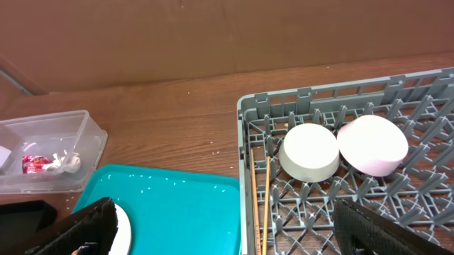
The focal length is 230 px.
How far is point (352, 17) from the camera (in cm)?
55.9
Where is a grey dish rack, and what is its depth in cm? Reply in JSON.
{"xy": [407, 195], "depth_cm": 42.4}
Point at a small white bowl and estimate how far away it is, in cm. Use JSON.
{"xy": [309, 149], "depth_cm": 42.7}
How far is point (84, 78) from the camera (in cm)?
81.0
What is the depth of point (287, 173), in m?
0.493
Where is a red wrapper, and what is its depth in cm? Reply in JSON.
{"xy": [33, 162], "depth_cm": 63.7}
